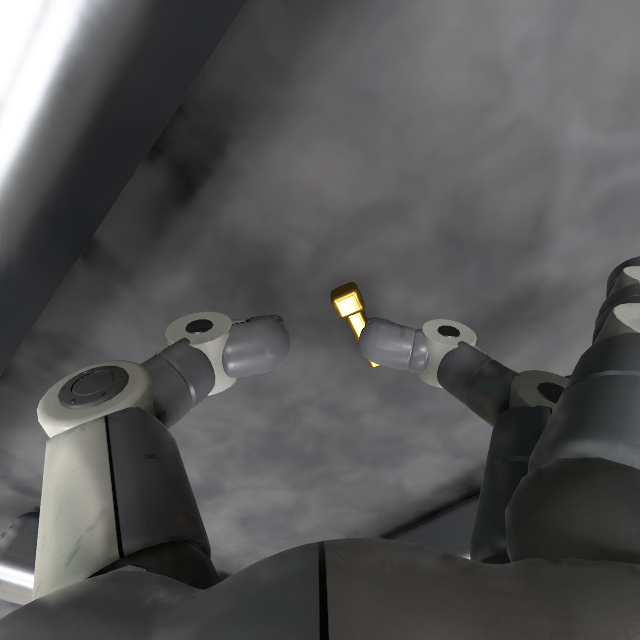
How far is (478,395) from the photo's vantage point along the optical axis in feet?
0.359

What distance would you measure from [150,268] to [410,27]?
0.150 metres

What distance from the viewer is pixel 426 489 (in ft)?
0.859

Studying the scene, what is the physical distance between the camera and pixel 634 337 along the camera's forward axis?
0.231 feet

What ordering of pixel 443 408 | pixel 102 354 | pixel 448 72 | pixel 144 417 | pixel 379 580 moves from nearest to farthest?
pixel 379 580 < pixel 144 417 < pixel 448 72 < pixel 102 354 < pixel 443 408

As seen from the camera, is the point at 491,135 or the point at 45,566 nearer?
the point at 45,566

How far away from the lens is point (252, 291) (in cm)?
16.7

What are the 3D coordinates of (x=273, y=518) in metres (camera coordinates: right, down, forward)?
(-0.041, 0.176, 0.281)

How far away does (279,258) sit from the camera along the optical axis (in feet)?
0.520

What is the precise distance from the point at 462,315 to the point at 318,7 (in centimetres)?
15.0

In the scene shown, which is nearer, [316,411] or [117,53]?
[117,53]

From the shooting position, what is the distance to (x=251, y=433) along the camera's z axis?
0.734 feet

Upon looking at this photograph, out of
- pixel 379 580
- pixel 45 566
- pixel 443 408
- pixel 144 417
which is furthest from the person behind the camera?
pixel 443 408

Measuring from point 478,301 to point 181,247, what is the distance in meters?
0.158

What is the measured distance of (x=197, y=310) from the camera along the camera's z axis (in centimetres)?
17.3

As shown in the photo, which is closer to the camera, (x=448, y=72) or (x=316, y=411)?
(x=448, y=72)

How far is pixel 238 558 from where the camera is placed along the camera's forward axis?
0.317 metres

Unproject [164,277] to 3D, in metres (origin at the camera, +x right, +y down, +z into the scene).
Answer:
(-0.080, -0.022, 0.163)

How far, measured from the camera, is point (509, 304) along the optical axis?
17.4 centimetres

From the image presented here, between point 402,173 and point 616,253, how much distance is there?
0.393ft

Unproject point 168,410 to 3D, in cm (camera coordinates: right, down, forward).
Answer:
(-5.0, 3.0, 10.4)

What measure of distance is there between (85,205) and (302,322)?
0.107 m

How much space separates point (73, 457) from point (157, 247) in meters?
0.108
